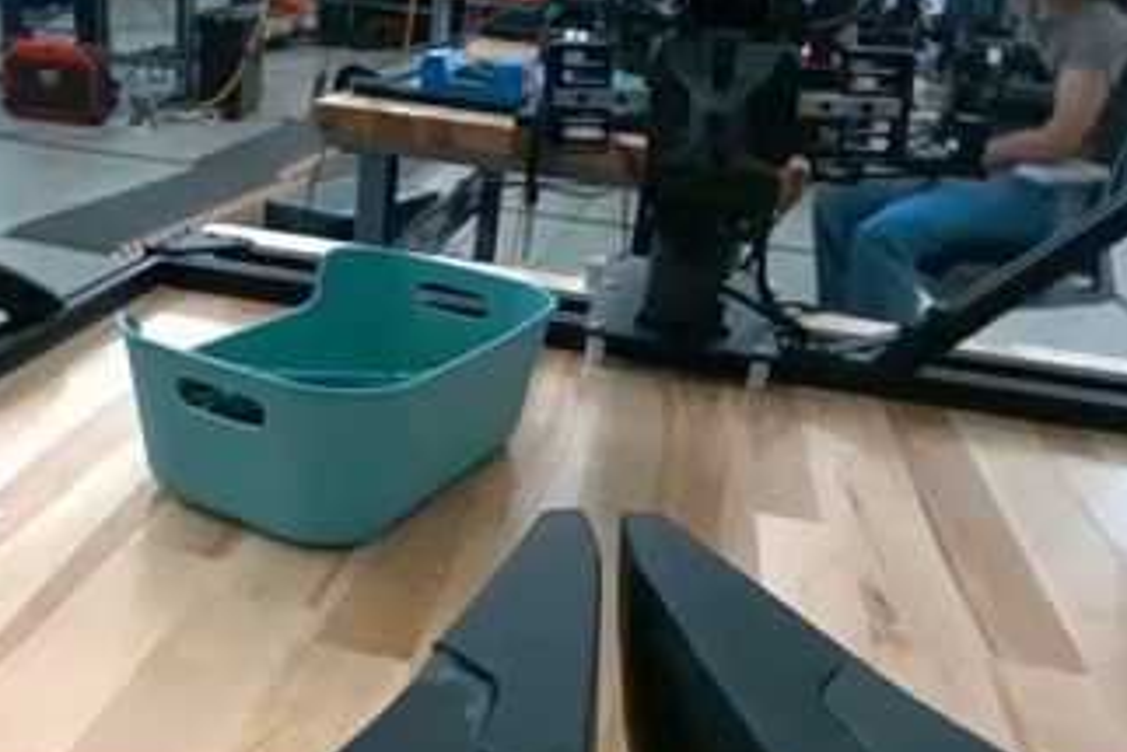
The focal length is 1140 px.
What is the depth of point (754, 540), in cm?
52.8
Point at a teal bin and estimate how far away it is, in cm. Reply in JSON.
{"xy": [323, 414], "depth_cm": 46.0}
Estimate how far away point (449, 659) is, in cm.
7.6
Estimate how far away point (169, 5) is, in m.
5.21
